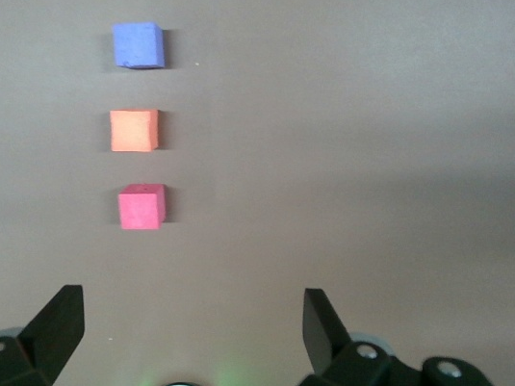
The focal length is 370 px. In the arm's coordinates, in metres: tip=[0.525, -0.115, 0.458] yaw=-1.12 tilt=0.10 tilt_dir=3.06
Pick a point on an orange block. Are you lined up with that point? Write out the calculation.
Orange block: at (134, 132)
Where the gripper would land: (225, 158)
Gap right in the image ≈ -0.133 m
Gap up in the image ≈ 0.050 m
Image right, in the arm's axes = (cos(yaw), sin(yaw)) = (cos(-1.12), sin(-1.12)) = (0.436, -0.900)
Image up, in the arm's axes = (-sin(yaw), cos(yaw)) = (0.900, 0.436)
Move = gap right × image right + gap up × image up = -0.133 × (0.436, -0.900) + 0.050 × (0.900, 0.436) = (-0.013, 0.142) m
Goal = tip + move = (0.525, -0.115) + (-0.013, 0.142) = (0.512, 0.027) m
Distance to move = √((-0.013)² + 0.142²) = 0.143 m
Lined up (within 0.02 m)? 0.143 ≥ 0.02, so no
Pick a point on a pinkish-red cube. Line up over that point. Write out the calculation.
Pinkish-red cube: at (142, 207)
Where the gripper would land: (225, 158)
Gap right in the image ≈ -0.127 m
Gap up in the image ≈ -0.068 m
Image right, in the arm's axes = (cos(yaw), sin(yaw)) = (cos(-1.12), sin(-1.12)) = (0.436, -0.900)
Image up, in the arm's axes = (-sin(yaw), cos(yaw)) = (0.900, 0.436)
Move = gap right × image right + gap up × image up = -0.127 × (0.436, -0.900) + (-0.068) × (0.900, 0.436) = (-0.117, 0.085) m
Goal = tip + move = (0.525, -0.115) + (-0.117, 0.085) = (0.408, -0.030) m
Distance to move = √((-0.117)² + 0.085²) = 0.145 m
Lined up before the move (within 0.02 m)? 0.145 ≥ 0.02, so no
